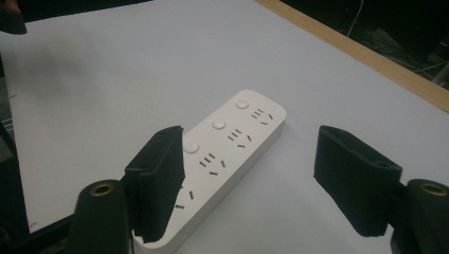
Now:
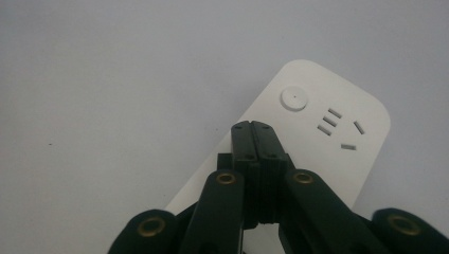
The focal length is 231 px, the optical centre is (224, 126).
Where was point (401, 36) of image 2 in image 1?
[313, 86]
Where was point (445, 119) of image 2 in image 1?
[330, 125]
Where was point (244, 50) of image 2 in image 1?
[225, 89]
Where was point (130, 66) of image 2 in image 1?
[165, 93]
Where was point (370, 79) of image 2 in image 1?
[292, 105]
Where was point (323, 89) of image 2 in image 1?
[256, 101]
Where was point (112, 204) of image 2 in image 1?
hidden
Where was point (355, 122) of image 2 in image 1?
[269, 114]
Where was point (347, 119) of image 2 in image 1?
[266, 113]
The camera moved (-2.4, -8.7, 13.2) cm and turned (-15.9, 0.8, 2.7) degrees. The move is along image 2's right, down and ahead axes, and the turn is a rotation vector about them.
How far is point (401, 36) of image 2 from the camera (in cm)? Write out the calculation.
In image 1: (313, 86)
Lens distortion: small
With the camera's turn undone = (313, 86) rotated by (15.9, -0.8, -2.7) degrees = (314, 10)
Shift in x = 314 - 401 = -87 px
Pixels from centre = 314 - 224 = 90 px
Depth = (focal length * move right - pixels from centre * move ahead) / shift = (231 * (-2.4) - 90 * 13.2) / (-87) = (-554.4 - 1188) / (-87) = -1742.4 / (-87) = 20.0 cm
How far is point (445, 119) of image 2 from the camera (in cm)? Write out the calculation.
In image 1: (330, 125)
Lens distortion: small
With the camera's turn undone = (330, 125) rotated by (15.9, -0.8, -2.7) degrees = (329, 54)
Shift in x = 329 - 445 = -116 px
Pixels from centre = 329 - 224 = 105 px
Depth = (focal length * move right - pixels from centre * move ahead) / shift = (231 * (-2.4) - 105 * 13.2) / (-116) = (-554.4 - 1386) / (-116) = -1940.4 / (-116) = 16.7 cm
